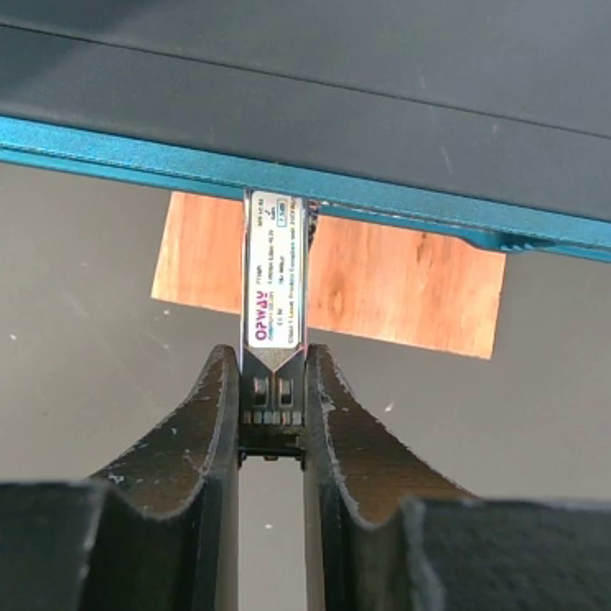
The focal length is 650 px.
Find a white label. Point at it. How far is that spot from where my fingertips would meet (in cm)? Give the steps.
Where the fingertips would meet: pixel (278, 358), depth ~ 14.9 cm
White label: pixel (274, 239), depth ~ 12.9 cm
Ahead = object depth - fingertip depth = 12.9 - 14.9 = -2.0 cm
Right of the fingertips ~ 0.0 cm
Down from the fingertips ~ -2.6 cm
Distance = sqrt(ahead**2 + right**2 + down**2) = sqrt((-2.0)**2 + 0.0**2 + (-2.6)**2) = 3.3 cm
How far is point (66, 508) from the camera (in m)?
0.03
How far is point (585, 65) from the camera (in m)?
0.12
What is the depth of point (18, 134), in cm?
11.0
